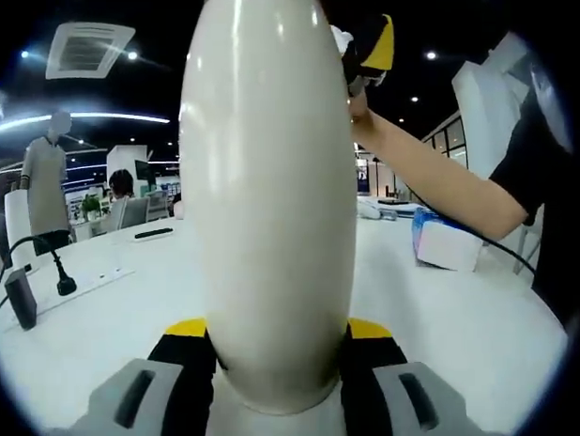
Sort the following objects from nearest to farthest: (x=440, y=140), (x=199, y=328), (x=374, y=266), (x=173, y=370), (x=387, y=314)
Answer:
(x=173, y=370) → (x=199, y=328) → (x=387, y=314) → (x=374, y=266) → (x=440, y=140)

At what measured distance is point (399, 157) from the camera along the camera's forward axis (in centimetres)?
24.9

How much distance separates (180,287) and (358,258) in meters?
0.241

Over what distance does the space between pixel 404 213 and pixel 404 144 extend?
0.407 meters

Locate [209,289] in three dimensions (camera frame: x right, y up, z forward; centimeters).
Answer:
(-2.7, -2.4, 6.1)

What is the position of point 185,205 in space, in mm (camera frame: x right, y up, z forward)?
(-37, 5, 64)

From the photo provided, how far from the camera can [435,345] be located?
0.283 ft

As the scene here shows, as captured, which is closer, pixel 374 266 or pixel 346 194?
pixel 346 194

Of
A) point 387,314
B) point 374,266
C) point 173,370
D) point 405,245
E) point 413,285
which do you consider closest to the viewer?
point 173,370

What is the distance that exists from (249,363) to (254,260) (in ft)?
0.144

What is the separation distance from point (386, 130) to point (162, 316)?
1.152 ft

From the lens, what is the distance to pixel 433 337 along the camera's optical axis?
9.4 centimetres

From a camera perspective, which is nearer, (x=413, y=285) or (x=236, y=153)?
(x=236, y=153)

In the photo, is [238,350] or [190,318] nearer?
[238,350]

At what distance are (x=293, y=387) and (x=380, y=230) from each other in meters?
0.411

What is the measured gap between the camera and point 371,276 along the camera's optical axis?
0.210m

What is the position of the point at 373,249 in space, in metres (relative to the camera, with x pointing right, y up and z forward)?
(0.138, -0.050, 0.302)

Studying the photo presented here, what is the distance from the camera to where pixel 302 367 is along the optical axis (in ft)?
0.200

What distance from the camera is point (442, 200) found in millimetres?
233

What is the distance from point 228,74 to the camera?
0.151ft

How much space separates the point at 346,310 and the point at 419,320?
103mm

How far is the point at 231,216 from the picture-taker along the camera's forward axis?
0.172 feet

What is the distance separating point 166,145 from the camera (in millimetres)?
4453
